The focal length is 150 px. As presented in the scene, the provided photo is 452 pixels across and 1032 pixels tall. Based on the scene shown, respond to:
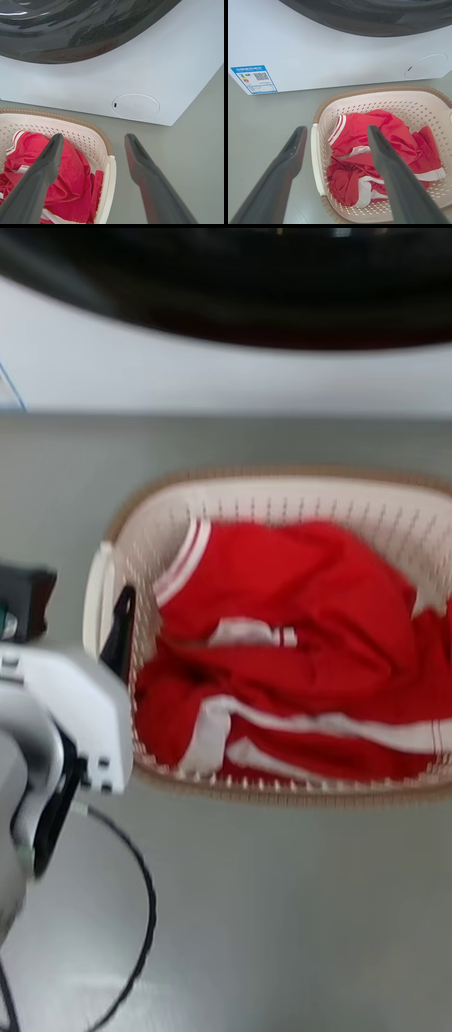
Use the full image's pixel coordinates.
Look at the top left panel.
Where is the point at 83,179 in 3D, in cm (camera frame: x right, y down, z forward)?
(-6.0, 13.8, 29.9)

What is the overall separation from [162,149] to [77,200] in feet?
0.870

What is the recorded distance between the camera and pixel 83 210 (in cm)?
27.4

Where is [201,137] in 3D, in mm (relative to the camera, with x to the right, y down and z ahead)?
(250, 75, 463)

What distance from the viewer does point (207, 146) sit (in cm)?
45.5

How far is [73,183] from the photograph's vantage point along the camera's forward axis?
0.282 m

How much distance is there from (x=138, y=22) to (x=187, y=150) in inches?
14.35

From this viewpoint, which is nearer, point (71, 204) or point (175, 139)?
point (71, 204)

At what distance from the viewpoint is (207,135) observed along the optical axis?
1.530ft

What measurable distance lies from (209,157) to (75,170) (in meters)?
0.365

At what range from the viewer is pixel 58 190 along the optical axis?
0.272 metres

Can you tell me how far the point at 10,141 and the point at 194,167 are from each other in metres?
0.466

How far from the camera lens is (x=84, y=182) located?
30.0 centimetres

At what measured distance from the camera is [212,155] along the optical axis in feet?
1.448

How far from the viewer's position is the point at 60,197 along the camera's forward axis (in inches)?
10.52
